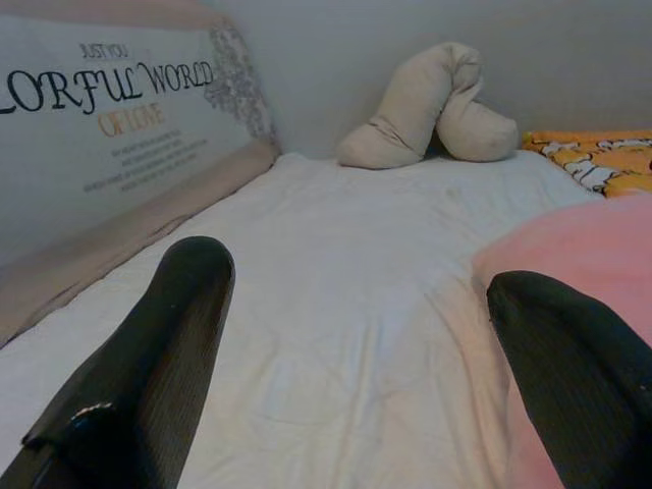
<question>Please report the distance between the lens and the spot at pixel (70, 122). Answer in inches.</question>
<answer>26.0 inches.</answer>
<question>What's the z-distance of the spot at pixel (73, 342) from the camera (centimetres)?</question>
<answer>48.3 centimetres.</answer>
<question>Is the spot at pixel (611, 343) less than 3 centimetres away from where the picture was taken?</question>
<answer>No.</answer>
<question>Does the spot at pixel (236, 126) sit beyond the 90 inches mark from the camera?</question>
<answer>No.</answer>
